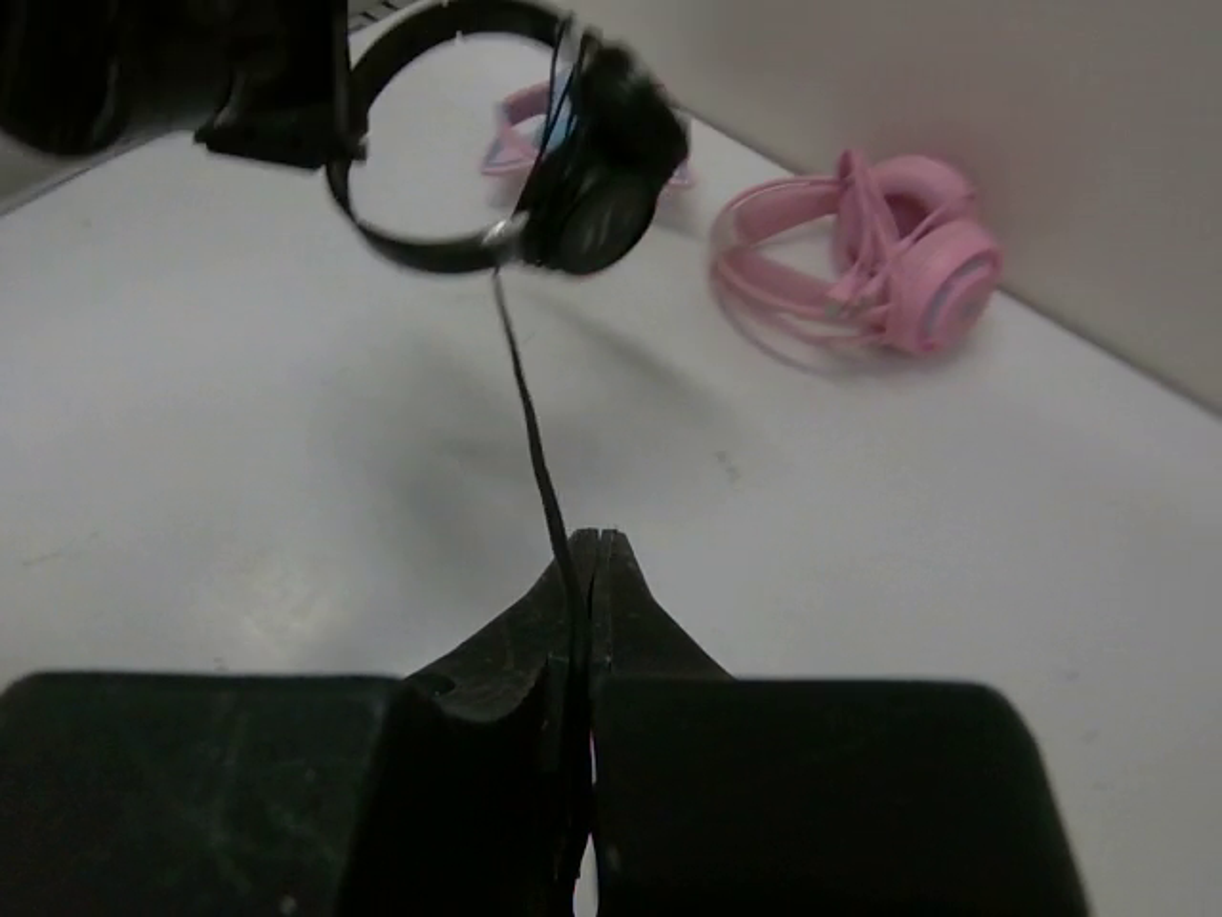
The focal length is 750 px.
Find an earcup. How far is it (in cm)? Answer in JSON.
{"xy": [944, 281], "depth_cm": 53.0}
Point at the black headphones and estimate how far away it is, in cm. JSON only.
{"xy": [587, 201], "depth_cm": 36.7}
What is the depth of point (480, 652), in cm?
8.6
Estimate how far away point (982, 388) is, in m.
0.597
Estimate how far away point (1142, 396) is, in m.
0.615
